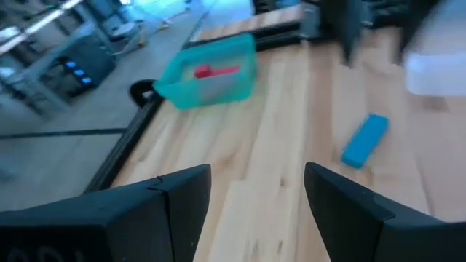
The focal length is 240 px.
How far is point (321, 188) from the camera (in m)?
0.088
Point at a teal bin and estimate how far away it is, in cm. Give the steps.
Position in the image: (191, 92)
Edges: (155, 88), (256, 63)
Apparent size = √((256 - 155)² + (88 - 63)²) = 104 px
True size ≈ 20.3 cm
Distance from the camera = focal length · true size / apparent size = 240 · 20.3 / 104 = 46.8 cm
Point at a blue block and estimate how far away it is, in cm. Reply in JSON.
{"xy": [371, 131], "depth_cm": 28.5}
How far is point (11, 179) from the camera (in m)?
2.396
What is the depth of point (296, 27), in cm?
51.0
